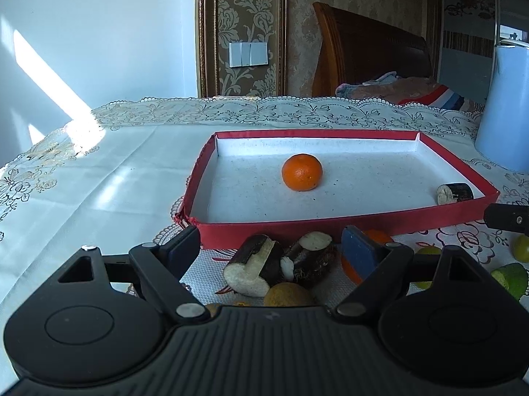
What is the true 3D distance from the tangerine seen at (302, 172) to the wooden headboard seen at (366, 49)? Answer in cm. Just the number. 139.1
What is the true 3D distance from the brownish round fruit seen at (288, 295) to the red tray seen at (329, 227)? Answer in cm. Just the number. 7.0
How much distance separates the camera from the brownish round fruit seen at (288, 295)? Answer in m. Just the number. 0.149
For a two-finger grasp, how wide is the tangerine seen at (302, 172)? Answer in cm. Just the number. 4.4
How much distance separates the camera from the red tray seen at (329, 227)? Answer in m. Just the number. 0.202
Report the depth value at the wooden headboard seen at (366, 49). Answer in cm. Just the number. 139.5
